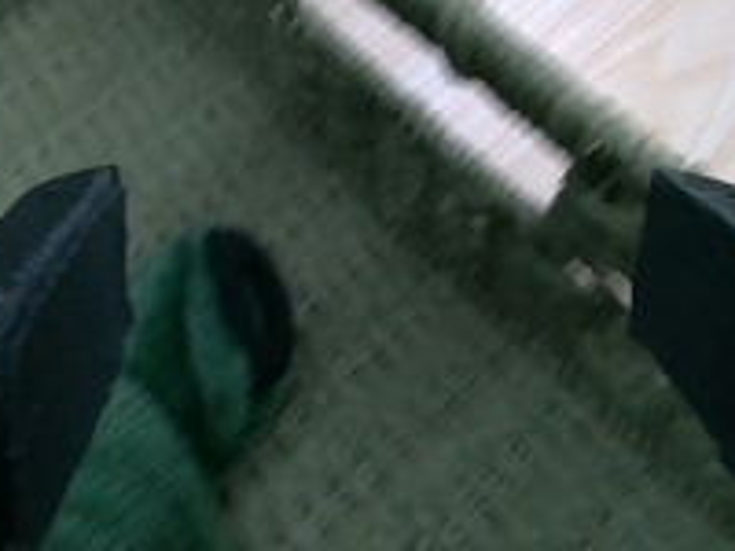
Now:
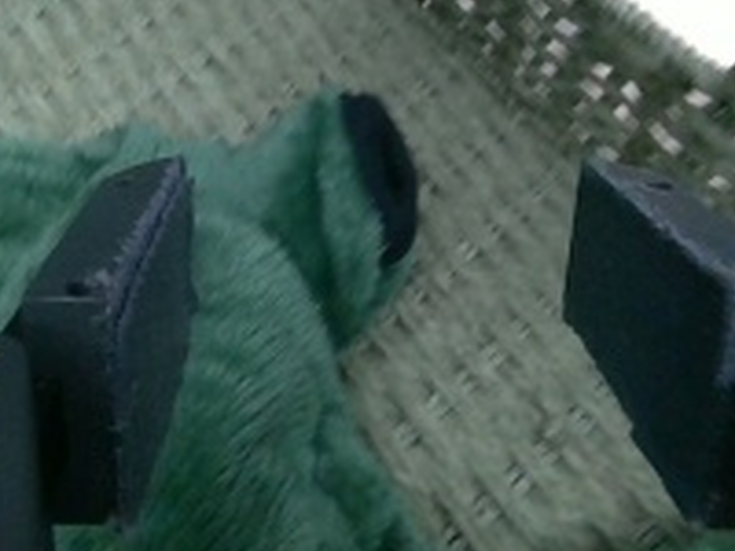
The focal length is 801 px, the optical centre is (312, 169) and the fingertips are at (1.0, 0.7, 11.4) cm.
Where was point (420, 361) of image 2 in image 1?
[299, 480]
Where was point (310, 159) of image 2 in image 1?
[175, 300]
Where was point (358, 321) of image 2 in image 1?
[232, 448]
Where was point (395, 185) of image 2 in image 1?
[269, 309]
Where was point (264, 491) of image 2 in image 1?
out of view
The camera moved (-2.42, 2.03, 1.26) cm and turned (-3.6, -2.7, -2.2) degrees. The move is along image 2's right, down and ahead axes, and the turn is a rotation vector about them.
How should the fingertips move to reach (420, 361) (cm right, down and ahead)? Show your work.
Match in image 1: (299, 480)
Lens distortion: small
Without the rotation = (299, 480) rotated by (3.6, 2.7, 2.2) degrees = (326, 423)
Parallax in x = 326 - 420 = -94 px
Pixels from centre = 326 - 312 = 14 px
Depth = (focal length * move right - pixels from centre * move ahead) / parallax = (801 * (-2.42) - 14 * 1.26) / (-94) = (-1938.42 - 17.64) / (-94) = -1956.06 / (-94) = 20.8 cm
Right of the camera = (x - centre x) * depth / focal length = (420 - 312) * 20.8 / 801 = 2.8 cm
Down from the camera = (y - centre y) * depth / focal length = (361 - 169) * 20.8 / 801 = 5.0 cm
From the fingertips = (right, down, depth) - fingertips = (2.8, 5.0, 20.8) - (1.0, 0.7, 11.4) = (1.8, 4.3, 9.4) cm
If I closed now, would that point be between the fingertips? no
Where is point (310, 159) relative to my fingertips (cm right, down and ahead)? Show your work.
Match in image 1: (175, 300)
Lens distortion: small
Without the rotation = (175, 300) rotated by (3.6, 2.7, 2.2) degrees = (211, 244)
Parallax in x = 211 - 310 = -99 px
Pixels from centre = 211 - 312 = -101 px
Depth = (focal length * move right - pixels from centre * move ahead) / parallax = (801 * (-2.42) - (-101) * 1.26) / (-99) = (-1938.42 - (-127.26)) / (-99) = -1811.16 / (-99) = 18.3 cm
Right of the camera = (x - centre x) * depth / focal length = (310 - 312) * 18.3 / 801 = 0.0 cm
Down from the camera = (y - centre y) * depth / focal length = (159 - 169) * 18.3 / 801 = -0.2 cm
From the fingertips = (right, down, depth) - fingertips = (0.0, -0.2, 18.3) - (1.0, 0.7, 11.4) = (-1.0, -0.9, 6.9) cm
If I closed now, would that point be between the fingertips? no
